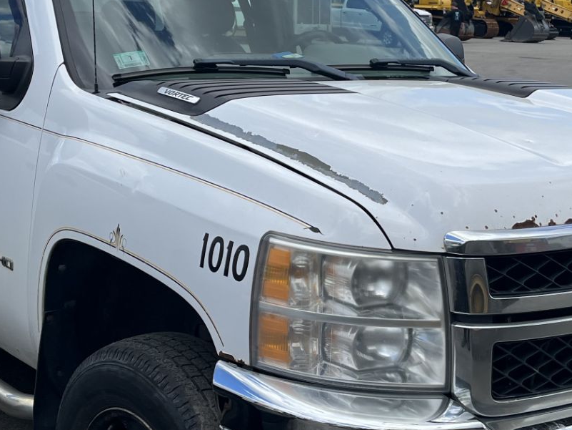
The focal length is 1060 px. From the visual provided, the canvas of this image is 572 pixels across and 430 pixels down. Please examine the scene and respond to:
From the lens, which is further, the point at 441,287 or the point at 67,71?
the point at 67,71

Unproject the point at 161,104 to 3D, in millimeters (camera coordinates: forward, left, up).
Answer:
(2835, 333, 295)

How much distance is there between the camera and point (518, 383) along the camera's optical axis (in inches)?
89.9

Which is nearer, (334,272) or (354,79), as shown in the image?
(334,272)

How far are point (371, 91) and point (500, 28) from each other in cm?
3754

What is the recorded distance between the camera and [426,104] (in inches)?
120

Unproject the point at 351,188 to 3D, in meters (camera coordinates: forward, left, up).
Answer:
(2.28, -0.14, 0.06)

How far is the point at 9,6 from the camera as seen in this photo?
347 centimetres

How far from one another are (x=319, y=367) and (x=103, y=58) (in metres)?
1.37

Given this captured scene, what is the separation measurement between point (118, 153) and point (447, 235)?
101 cm

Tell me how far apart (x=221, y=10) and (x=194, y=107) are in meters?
0.87

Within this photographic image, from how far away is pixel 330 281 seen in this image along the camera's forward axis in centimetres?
222

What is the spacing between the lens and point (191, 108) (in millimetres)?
2773

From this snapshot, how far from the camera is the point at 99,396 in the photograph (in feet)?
8.97

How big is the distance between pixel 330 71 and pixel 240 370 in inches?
54.3

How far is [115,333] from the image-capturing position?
125 inches

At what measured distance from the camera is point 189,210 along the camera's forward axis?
2.50 meters

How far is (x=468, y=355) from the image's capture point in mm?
2196

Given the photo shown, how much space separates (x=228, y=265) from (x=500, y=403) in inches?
26.2

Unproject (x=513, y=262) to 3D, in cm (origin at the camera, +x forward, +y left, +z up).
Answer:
(224, -48, -10)

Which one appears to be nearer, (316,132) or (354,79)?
(316,132)
